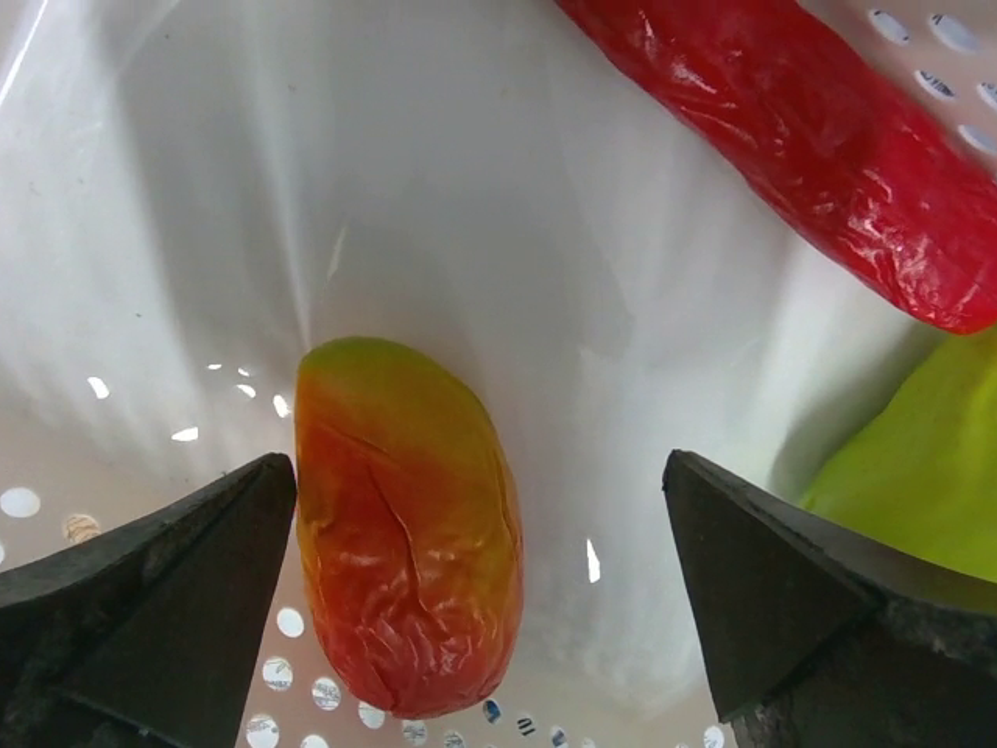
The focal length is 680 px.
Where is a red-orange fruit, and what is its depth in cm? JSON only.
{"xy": [407, 530], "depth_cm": 13.8}
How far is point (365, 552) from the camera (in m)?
0.138
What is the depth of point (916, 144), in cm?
12.2
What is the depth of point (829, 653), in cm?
7.9
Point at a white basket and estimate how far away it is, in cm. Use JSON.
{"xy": [126, 234], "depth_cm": 14.8}
